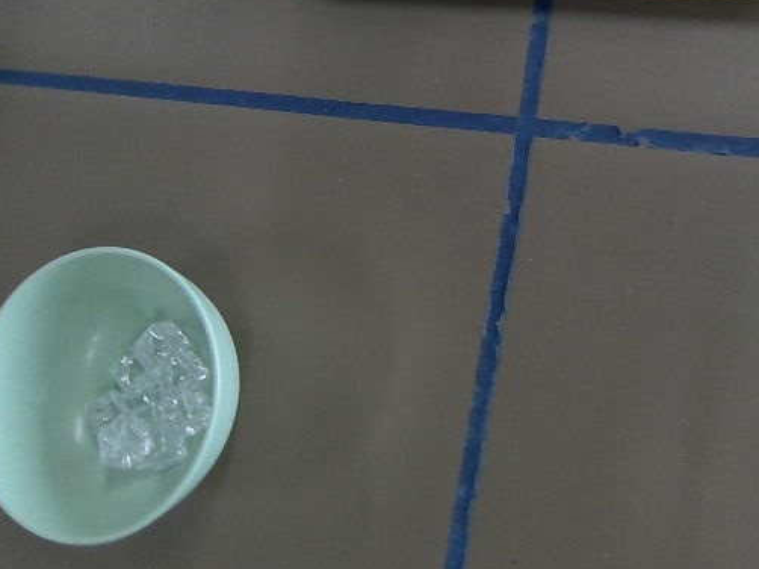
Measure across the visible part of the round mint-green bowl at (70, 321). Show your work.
Actual span ≈ 13.4 cm
Opposite edges: (113, 248), (113, 539)
Span in the image = 539 - 248 = 291 px
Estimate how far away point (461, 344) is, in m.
0.351
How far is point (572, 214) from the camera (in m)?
0.352
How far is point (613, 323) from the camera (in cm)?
33.8
